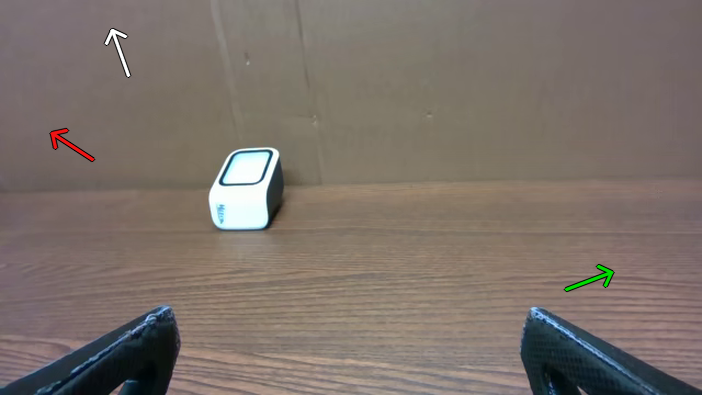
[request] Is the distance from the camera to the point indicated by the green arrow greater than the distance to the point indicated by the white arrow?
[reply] no
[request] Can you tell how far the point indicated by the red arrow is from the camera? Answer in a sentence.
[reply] The camera sees the point indicated by the red arrow at a depth of 0.729m.
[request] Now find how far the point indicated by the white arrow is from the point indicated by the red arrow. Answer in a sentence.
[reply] The segment joining the point indicated by the red arrow and the point indicated by the white arrow has a length of 0.282m.
